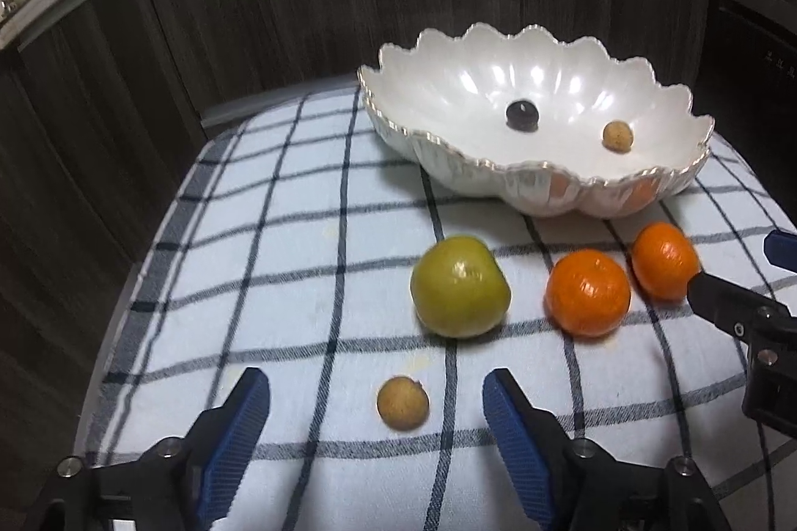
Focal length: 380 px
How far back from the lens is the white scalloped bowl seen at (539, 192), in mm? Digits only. 174
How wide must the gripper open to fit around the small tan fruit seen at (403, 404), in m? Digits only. 0.02
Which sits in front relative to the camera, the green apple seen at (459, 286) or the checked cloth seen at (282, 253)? green apple
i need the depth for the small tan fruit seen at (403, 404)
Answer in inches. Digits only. 6
